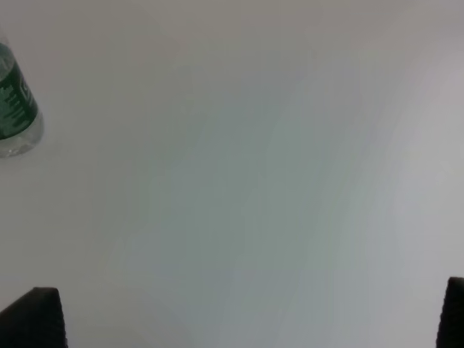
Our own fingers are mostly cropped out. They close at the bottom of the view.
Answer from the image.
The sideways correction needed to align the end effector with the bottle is 16.3 cm left.
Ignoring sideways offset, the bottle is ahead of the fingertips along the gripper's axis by 25.2 cm.
